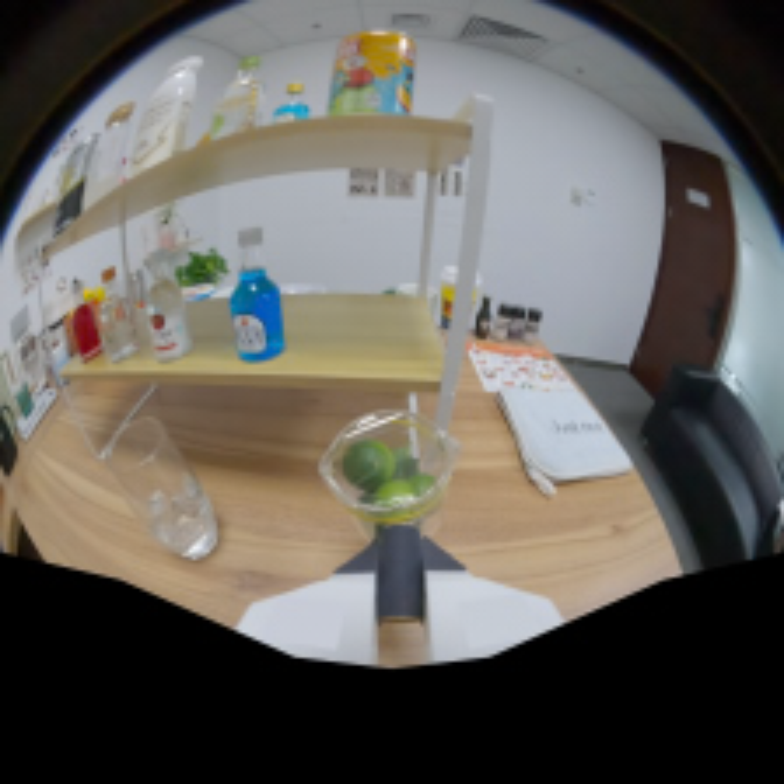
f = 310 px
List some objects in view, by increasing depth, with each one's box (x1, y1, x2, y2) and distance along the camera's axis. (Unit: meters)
clear drinking glass: [108, 416, 217, 560], 0.164 m
clear glass bottle: [147, 248, 192, 364], 0.188 m
clear glass bottle: [231, 228, 284, 360], 0.191 m
white cloth bag: [497, 388, 634, 494], 0.374 m

